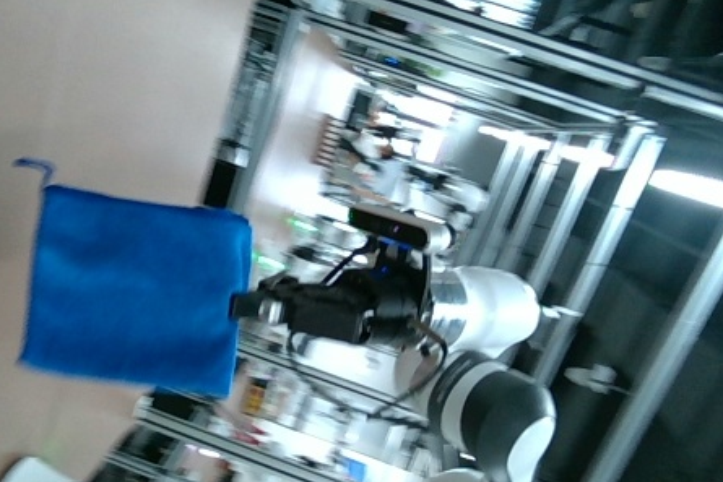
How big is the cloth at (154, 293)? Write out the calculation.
Real size: about 17.0 cm
Edges: (31, 275), (228, 304)
Apparent size = sqrt((228 - 31)^2 + (304 - 275)^2) = 199 px
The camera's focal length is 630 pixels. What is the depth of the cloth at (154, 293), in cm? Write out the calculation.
Distance from the camera = focal length * real size / apparent size = 630 * 17.0 / 199 = 53.8 cm
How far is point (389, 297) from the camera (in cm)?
58.1
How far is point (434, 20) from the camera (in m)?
1.312
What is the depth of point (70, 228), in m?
0.545
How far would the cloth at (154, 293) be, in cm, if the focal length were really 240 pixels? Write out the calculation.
Distance from the camera = focal length * real size / apparent size = 240 * 17.0 / 199 = 20.5 cm
